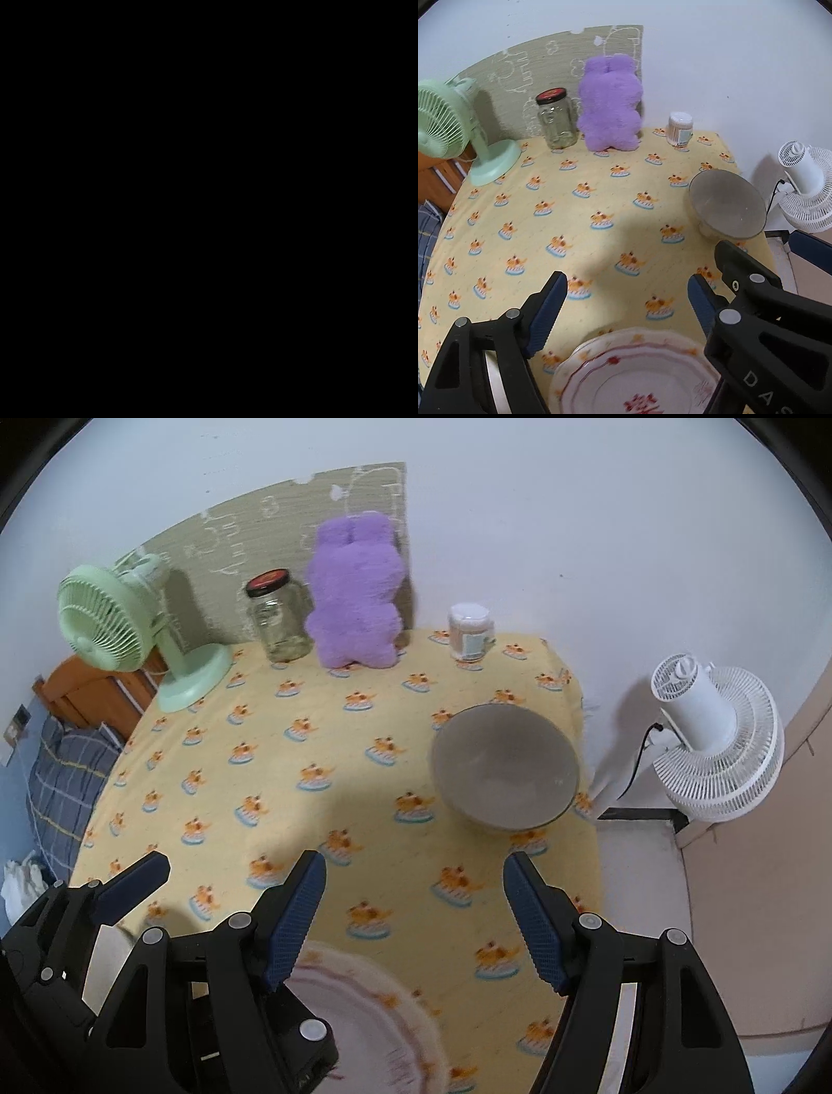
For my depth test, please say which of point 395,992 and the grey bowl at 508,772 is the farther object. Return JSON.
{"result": "grey bowl at 508,772"}
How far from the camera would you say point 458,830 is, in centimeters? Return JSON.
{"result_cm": 29.3}
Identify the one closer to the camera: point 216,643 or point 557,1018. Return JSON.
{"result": "point 557,1018"}
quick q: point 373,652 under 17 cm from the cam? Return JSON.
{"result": false}
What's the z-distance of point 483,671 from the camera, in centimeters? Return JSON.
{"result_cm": 41.0}
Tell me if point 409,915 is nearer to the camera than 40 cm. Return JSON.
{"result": true}
